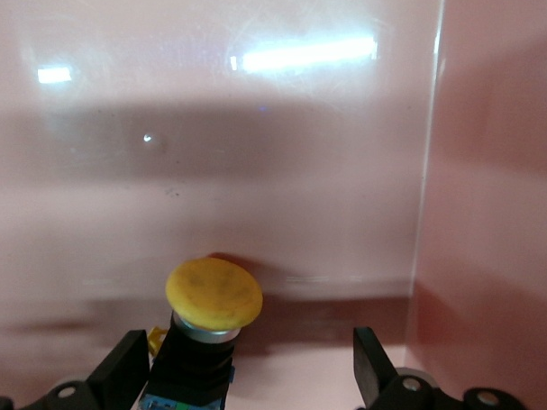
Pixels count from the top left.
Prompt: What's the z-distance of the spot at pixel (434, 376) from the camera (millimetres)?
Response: 150 millimetres

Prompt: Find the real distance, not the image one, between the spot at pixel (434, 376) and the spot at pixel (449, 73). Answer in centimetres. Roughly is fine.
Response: 12 centimetres

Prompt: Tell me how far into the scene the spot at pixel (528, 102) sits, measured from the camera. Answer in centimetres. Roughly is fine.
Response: 9 centimetres

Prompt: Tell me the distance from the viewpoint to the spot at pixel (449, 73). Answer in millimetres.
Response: 124 millimetres

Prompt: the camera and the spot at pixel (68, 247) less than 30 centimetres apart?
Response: Yes

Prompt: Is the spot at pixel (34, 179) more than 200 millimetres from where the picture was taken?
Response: No

